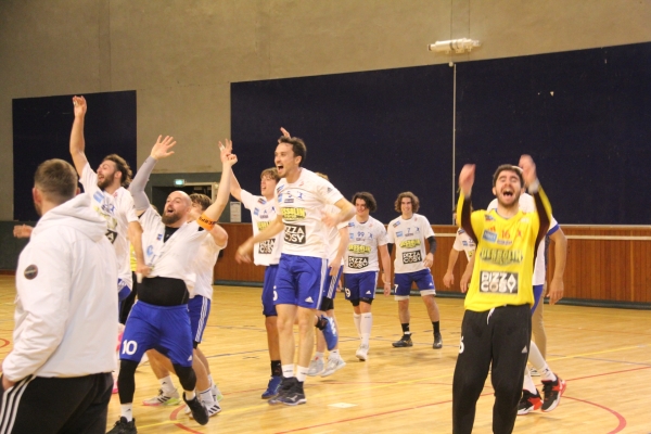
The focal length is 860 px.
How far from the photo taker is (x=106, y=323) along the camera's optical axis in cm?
371

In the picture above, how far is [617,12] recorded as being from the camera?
1698 centimetres

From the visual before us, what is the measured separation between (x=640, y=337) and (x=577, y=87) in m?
6.75

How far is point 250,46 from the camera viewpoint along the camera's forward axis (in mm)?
21953

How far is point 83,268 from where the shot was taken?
356cm

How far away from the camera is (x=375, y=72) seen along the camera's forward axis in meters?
20.1

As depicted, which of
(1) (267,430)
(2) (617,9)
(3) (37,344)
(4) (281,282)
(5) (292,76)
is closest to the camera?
(3) (37,344)

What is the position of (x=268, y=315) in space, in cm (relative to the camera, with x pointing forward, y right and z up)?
(838, -55, -96)

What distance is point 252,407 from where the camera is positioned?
24.6 ft

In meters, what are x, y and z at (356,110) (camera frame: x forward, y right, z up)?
(20.48, 0.74, 2.54)

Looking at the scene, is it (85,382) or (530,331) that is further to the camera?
(530,331)

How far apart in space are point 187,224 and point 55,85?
20.0 m

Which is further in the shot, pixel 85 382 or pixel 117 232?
pixel 117 232

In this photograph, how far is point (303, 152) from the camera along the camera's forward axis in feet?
25.8

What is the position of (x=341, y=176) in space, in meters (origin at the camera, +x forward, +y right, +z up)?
(20.81, 0.38, 0.98)

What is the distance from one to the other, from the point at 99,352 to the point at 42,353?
11.5 inches

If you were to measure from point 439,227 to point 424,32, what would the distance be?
4.41 m

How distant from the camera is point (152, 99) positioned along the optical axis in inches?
929

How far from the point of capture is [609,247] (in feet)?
55.8

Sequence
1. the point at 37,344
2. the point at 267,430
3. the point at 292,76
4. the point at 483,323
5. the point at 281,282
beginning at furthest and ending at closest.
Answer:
the point at 292,76 > the point at 281,282 > the point at 267,430 > the point at 483,323 > the point at 37,344

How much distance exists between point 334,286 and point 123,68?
53.7 ft

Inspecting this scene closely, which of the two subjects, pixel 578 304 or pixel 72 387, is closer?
pixel 72 387

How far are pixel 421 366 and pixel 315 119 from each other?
39.5 feet
